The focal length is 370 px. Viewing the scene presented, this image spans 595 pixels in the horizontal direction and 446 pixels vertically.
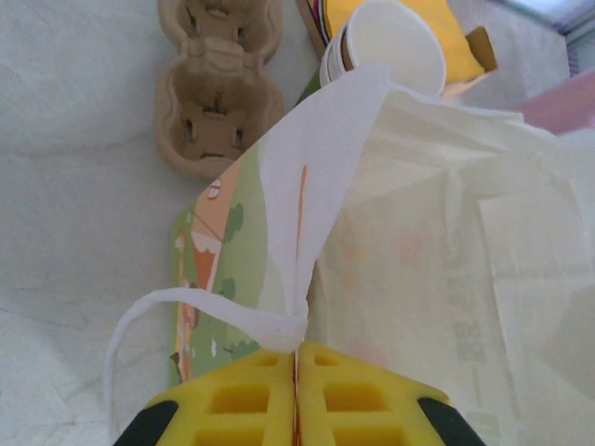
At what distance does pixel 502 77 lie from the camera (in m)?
0.543

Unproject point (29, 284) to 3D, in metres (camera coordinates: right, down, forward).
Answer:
(-0.198, 0.046, 0.272)

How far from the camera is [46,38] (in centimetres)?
30.7

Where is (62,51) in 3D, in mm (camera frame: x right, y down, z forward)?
(-197, -148, 310)

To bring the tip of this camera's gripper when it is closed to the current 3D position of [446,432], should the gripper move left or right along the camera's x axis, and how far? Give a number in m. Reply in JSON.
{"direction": "right", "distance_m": 0.022}

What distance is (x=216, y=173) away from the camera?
0.285m

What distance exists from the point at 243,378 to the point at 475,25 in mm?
642

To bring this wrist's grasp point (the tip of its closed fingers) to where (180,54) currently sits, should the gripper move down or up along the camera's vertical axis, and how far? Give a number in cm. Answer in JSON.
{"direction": "up", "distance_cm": 17.4}

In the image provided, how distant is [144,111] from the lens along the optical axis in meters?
0.328

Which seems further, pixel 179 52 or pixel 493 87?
pixel 493 87

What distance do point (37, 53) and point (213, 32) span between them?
5.98 inches

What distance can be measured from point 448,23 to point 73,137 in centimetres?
45.0

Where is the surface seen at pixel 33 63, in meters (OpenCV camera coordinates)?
(-0.215, -0.133, 0.300)

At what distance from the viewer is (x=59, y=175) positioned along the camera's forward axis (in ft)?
0.960

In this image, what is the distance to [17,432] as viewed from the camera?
0.835ft

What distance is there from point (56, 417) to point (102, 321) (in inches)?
2.82

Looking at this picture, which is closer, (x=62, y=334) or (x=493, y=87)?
(x=62, y=334)

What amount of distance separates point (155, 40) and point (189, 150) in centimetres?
11.8

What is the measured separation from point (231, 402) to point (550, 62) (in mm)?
757

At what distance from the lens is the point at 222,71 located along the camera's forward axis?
0.308 m

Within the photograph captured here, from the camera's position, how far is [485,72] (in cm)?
45.2

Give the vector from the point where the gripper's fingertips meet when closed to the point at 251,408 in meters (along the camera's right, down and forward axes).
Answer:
(-0.009, 0.001, -0.022)

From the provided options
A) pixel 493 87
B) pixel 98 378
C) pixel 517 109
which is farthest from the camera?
pixel 493 87

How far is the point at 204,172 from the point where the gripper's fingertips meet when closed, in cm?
21.5

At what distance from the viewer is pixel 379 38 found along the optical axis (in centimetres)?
26.3

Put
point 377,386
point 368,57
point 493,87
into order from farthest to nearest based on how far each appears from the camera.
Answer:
point 493,87, point 368,57, point 377,386

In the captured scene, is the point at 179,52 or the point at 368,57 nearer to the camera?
the point at 368,57
